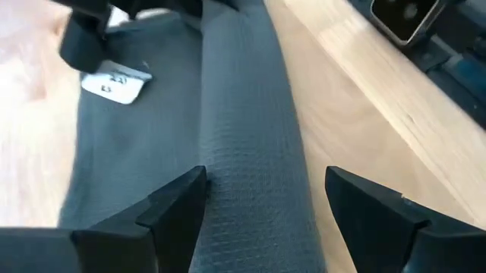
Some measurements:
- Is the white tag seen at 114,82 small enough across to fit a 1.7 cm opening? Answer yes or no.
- No
